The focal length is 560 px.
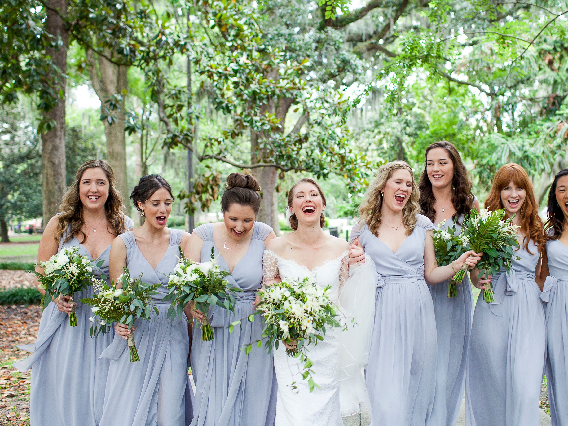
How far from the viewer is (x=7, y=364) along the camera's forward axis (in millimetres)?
8305

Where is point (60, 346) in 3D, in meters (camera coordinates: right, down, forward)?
(-1.74, 1.04, 4.46)

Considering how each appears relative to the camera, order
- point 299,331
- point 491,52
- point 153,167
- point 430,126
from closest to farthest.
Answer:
point 299,331, point 491,52, point 430,126, point 153,167

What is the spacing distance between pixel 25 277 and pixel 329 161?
35.3ft

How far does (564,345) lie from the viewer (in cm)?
419

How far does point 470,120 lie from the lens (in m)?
15.0

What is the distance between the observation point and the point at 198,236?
14.3 ft

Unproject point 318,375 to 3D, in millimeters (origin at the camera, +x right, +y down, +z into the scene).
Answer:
(252, 1168, 3998)

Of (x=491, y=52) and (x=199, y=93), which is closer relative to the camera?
(x=491, y=52)

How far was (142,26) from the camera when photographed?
9.41m

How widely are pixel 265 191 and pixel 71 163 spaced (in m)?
18.5

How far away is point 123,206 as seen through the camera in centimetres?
493

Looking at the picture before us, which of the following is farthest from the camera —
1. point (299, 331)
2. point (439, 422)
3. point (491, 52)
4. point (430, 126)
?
point (430, 126)

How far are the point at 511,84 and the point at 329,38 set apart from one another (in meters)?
4.70

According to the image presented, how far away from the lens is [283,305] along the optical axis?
3.70 metres

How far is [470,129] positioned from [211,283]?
42.0 ft

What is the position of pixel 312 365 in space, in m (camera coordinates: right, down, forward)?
(0.21, 1.10, 4.00)

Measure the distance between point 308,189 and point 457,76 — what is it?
12604 mm

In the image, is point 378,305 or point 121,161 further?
point 121,161

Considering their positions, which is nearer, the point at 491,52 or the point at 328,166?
the point at 328,166

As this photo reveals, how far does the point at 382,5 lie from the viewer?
15.8 meters

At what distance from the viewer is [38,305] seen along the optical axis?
1277 centimetres

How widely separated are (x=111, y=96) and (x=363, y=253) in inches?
255
